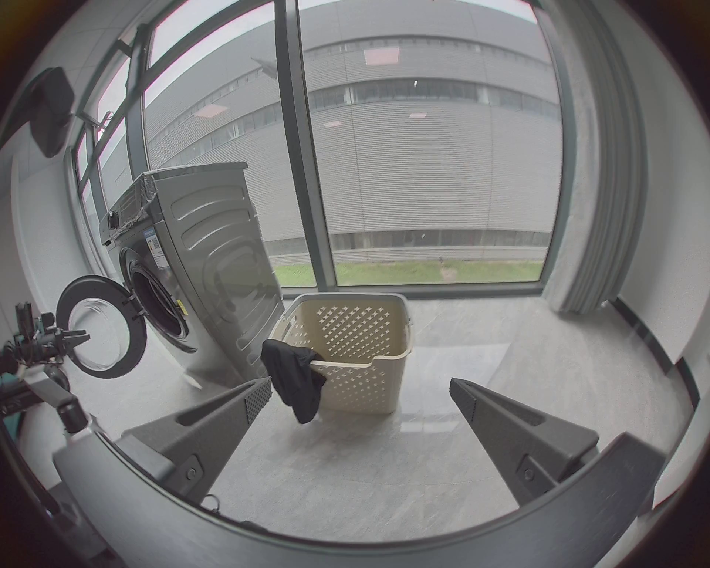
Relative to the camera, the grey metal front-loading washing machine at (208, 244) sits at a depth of 45.6 cm.
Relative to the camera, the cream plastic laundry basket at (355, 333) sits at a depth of 70.5 cm.
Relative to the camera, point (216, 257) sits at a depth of 48.9 cm.
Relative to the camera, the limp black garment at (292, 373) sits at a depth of 42.4 cm.
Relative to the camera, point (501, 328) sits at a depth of 81.9 cm.
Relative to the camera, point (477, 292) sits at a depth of 106.6 cm.
